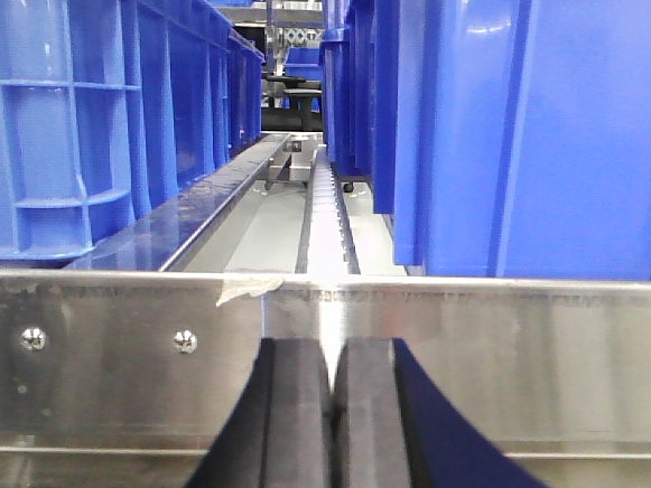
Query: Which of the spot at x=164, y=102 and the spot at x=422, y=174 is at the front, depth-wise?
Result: The spot at x=422, y=174
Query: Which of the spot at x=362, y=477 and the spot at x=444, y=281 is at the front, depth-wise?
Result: The spot at x=362, y=477
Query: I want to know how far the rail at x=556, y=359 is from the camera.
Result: About 21.9 centimeters
